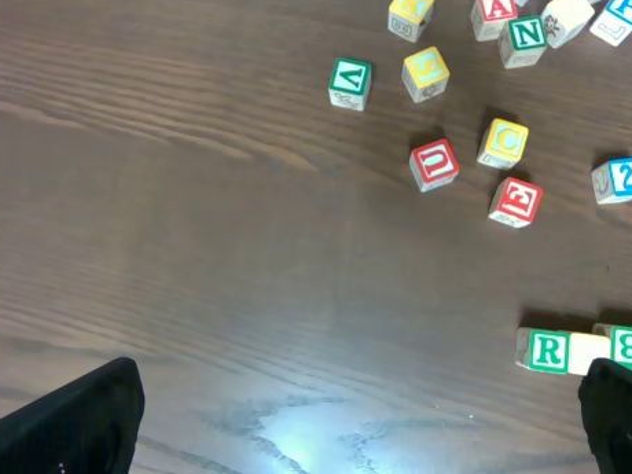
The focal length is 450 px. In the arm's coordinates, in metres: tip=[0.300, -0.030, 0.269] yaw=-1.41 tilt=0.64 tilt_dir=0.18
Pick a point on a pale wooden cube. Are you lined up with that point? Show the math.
Pale wooden cube: pixel (588, 345)
Going straight down, the gripper lands at: (358, 329)
Offset right in the picture ≈ 0.173 m
Offset up in the picture ≈ -0.009 m
Picture right, in the arm's axes = (cos(yaw), sin(yaw)) = (cos(-1.41), sin(-1.41)) = (0.160, -0.987)
Picture up, in the arm's axes = (-sin(yaw), cos(yaw)) = (0.987, 0.160)
Move = offset right × picture right + offset up × picture up = 0.173 × (0.160, -0.987) + (-0.009) × (0.987, 0.160) = (0.019, -0.172) m
Goal = tip + move = (0.300, -0.030) + (0.019, -0.172) = (0.319, -0.202) m
Length of the move = √(0.019² + (-0.172)²) = 0.173 m
Lined up (within 0.02 m)? 0.173 ≥ 0.02, so no
